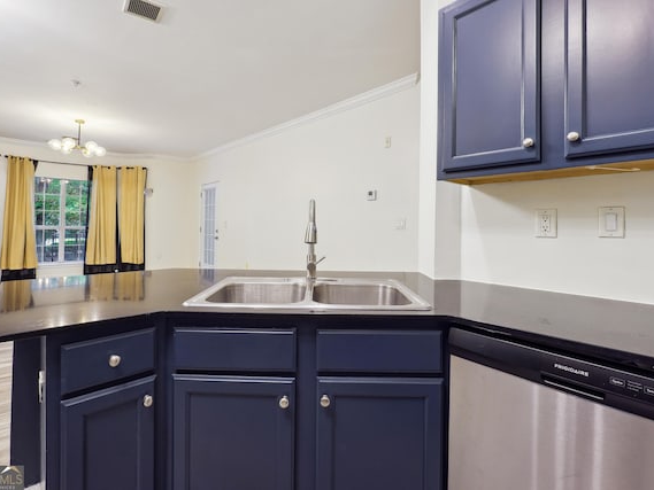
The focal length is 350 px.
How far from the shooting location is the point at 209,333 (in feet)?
3.62

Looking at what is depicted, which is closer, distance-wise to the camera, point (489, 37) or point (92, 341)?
point (92, 341)

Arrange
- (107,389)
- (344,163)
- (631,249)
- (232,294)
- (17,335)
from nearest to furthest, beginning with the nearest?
(17,335) → (107,389) → (631,249) → (232,294) → (344,163)

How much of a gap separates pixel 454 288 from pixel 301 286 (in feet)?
2.30

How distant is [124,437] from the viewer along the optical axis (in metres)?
1.04

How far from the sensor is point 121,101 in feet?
13.3

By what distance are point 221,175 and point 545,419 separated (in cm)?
621

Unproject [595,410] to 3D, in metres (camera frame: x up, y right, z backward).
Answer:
(-0.37, 0.60, -0.81)

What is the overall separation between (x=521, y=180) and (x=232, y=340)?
53.3 inches

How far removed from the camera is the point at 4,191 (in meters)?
5.85

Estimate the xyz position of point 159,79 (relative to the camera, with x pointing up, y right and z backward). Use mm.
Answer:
(1653, -1678, -3495)

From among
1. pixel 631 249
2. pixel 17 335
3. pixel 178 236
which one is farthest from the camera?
pixel 178 236

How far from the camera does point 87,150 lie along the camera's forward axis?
4575 mm

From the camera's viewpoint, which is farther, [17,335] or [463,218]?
[463,218]

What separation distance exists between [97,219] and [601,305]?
7.78 m

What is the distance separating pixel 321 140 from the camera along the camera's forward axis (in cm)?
445

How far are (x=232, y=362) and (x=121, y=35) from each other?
2.86 m

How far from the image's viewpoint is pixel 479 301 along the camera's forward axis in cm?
128

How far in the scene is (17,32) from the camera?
8.75 feet

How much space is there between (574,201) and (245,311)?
1326 mm

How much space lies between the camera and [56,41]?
110 inches

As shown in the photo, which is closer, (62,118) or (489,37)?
(489,37)

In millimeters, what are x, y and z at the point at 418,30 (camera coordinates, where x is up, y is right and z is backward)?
(1624, 693, -2692)
